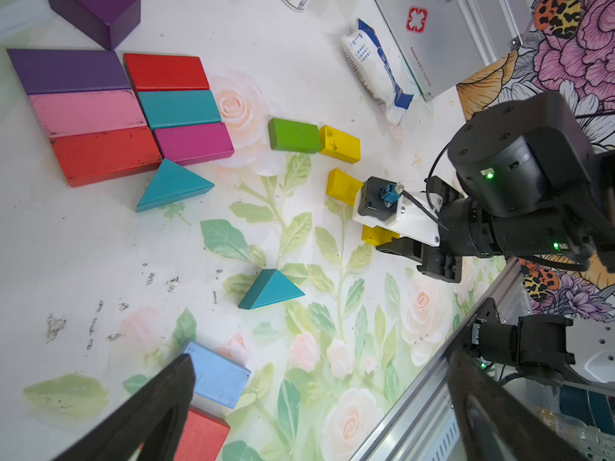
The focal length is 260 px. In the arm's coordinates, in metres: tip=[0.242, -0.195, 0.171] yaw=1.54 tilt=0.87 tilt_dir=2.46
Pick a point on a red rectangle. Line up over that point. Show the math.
Red rectangle: at (104, 156)
Spot straight below the gripper: (214, 313)
Error right in the image ≈ -0.087 m
Error up in the image ≈ 0.112 m
Image right, in the arm's axes = (cos(yaw), sin(yaw)) = (cos(1.54), sin(1.54)) = (0.031, 1.000)
Image up, in the arm's axes = (-sin(yaw), cos(yaw)) = (-1.000, 0.031)
Move = error right × image right + error up × image up = -0.087 × (0.031, 1.000) + 0.112 × (-1.000, 0.031) = (-0.115, -0.084) m
Goal = tip + move = (0.242, -0.195) + (-0.115, -0.084) = (0.127, -0.279) m
Length of the move = √((-0.115)² + (-0.084)²) = 0.142 m
Lined up before the move (within 0.02 m)? 0.142 ≥ 0.02, so no
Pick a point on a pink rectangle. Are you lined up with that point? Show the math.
Pink rectangle: at (87, 111)
Spot straight below the gripper: (214, 313)
Error right in the image ≈ -0.099 m
Error up in the image ≈ 0.141 m
Image right, in the arm's axes = (cos(yaw), sin(yaw)) = (cos(1.54), sin(1.54)) = (0.031, 1.000)
Image up, in the arm's axes = (-sin(yaw), cos(yaw)) = (-1.000, 0.031)
Move = error right × image right + error up × image up = -0.099 × (0.031, 1.000) + 0.141 × (-1.000, 0.031) = (-0.144, -0.095) m
Goal = tip + move = (0.242, -0.195) + (-0.144, -0.095) = (0.098, -0.290) m
Length of the move = √((-0.144)² + (-0.095)²) = 0.173 m
Lined up (within 0.02 m)? 0.173 ≥ 0.02, so no
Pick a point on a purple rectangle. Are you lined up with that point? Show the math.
Purple rectangle: at (69, 72)
Spot straight below the gripper: (214, 313)
Error right in the image ≈ -0.113 m
Error up in the image ≈ 0.167 m
Image right, in the arm's axes = (cos(yaw), sin(yaw)) = (cos(1.54), sin(1.54)) = (0.031, 1.000)
Image up, in the arm's axes = (-sin(yaw), cos(yaw)) = (-1.000, 0.031)
Move = error right × image right + error up × image up = -0.113 × (0.031, 1.000) + 0.167 × (-1.000, 0.031) = (-0.171, -0.108) m
Goal = tip + move = (0.242, -0.195) + (-0.171, -0.108) = (0.071, -0.303) m
Length of the move = √((-0.171)² + (-0.108)²) = 0.202 m
Lined up (within 0.02 m)? 0.202 ≥ 0.02, so no
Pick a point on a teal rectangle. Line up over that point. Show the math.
Teal rectangle: at (178, 108)
Spot straight below the gripper: (214, 313)
Error right in the image ≈ -0.043 m
Error up in the image ≈ 0.166 m
Image right, in the arm's axes = (cos(yaw), sin(yaw)) = (cos(1.54), sin(1.54)) = (0.031, 1.000)
Image up, in the arm's axes = (-sin(yaw), cos(yaw)) = (-1.000, 0.031)
Move = error right × image right + error up × image up = -0.043 × (0.031, 1.000) + 0.166 × (-1.000, 0.031) = (-0.167, -0.038) m
Goal = tip + move = (0.242, -0.195) + (-0.167, -0.038) = (0.075, -0.233) m
Length of the move = √((-0.167)² + (-0.038)²) = 0.171 m
Lined up before the move (within 0.02 m)? 0.171 ≥ 0.02, so no
